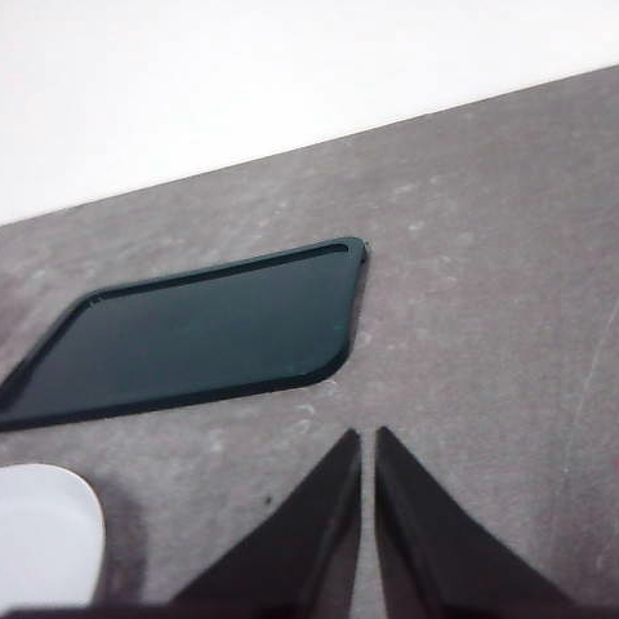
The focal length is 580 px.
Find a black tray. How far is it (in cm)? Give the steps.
Location: (187, 335)
Edges: (3, 380), (358, 304)
Apparent size = √((358 − 3)² + (380 − 304)²) = 363 px
Actual size ≈ 27.1 cm
Distance = focal length × actual size / apparent size = 580 × 27.1 / 363 = 43.3 cm
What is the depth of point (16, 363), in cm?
46.6
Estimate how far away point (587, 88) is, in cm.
60.1
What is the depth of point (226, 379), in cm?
35.7
